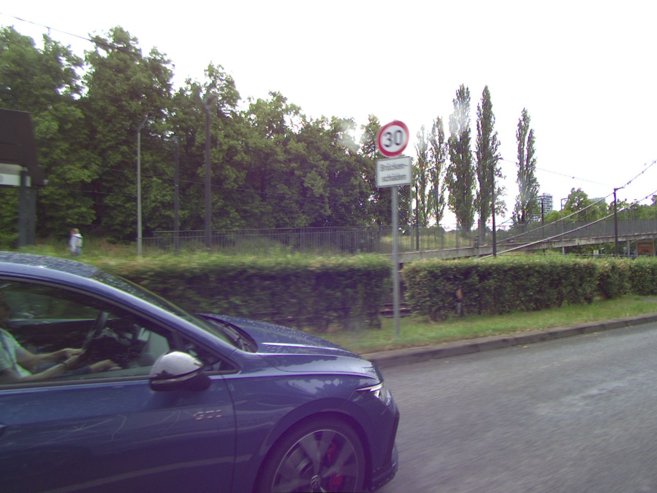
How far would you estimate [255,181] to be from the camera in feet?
162

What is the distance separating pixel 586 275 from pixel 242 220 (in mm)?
30366

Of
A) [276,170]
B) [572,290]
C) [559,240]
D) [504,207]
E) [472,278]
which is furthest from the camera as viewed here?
[504,207]

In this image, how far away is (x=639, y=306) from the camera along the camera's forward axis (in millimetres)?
10770

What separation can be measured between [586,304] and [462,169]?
236ft

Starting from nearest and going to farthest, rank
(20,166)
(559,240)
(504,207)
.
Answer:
1. (20,166)
2. (559,240)
3. (504,207)

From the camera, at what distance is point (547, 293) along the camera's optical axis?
11291mm

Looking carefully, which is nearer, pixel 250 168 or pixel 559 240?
pixel 559 240

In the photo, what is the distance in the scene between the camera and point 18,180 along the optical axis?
455 inches

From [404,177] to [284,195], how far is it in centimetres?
3438

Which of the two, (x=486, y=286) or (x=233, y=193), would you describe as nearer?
(x=486, y=286)

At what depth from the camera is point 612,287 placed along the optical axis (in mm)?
13509

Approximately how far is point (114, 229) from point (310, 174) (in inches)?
727

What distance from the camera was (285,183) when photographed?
4072 centimetres

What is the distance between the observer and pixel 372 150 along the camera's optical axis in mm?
6718

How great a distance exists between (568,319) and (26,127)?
12.6m

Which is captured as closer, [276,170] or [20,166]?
[20,166]

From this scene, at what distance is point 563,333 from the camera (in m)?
7.66

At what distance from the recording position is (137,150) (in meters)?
28.9

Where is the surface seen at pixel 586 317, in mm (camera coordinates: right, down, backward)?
(5650, 1487, -8936)

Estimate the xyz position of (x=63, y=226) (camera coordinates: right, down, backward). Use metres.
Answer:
(-19.24, -1.41, -29.11)

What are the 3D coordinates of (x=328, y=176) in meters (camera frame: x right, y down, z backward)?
(-0.01, -7.34, -44.27)

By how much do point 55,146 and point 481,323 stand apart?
31.3 m
